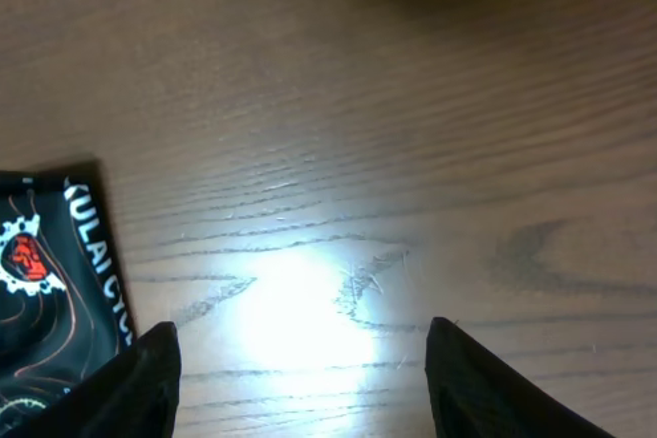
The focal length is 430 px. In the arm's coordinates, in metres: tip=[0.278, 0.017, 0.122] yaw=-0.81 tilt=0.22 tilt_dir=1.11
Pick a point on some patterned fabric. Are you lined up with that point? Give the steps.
Patterned fabric: pixel (4, 316)
Going straight down, the gripper lands at: (321, 208)
Error right in the picture ≈ -0.179 m
Error up in the picture ≈ -0.065 m
Picture right, in the arm's axes = (cos(yaw), sin(yaw)) = (cos(-0.81), sin(-0.81)) = (0.689, -0.724)
Picture up, in the arm's axes = (-sin(yaw), cos(yaw)) = (0.724, 0.689)
Move = error right * picture right + error up * picture up = -0.179 * (0.689, -0.724) + (-0.065) * (0.724, 0.689) = (-0.170, 0.085) m
Target = tip + move = (0.278, 0.017) + (-0.170, 0.085) = (0.108, 0.102) m
Length of the move = sqrt((-0.170)^2 + 0.085^2) = 0.190 m
Lined up (within 0.02 m)? 0.190 >= 0.02, so no
